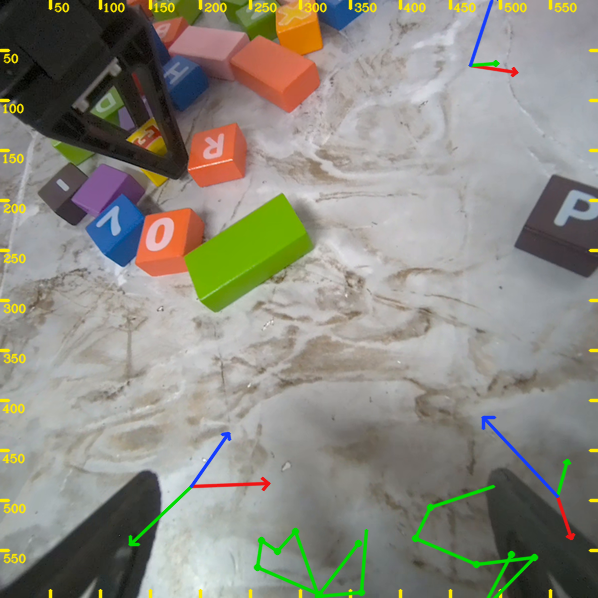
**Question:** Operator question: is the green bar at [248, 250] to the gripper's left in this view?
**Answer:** Yep

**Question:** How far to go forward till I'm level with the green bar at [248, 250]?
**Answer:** 9.2 cm

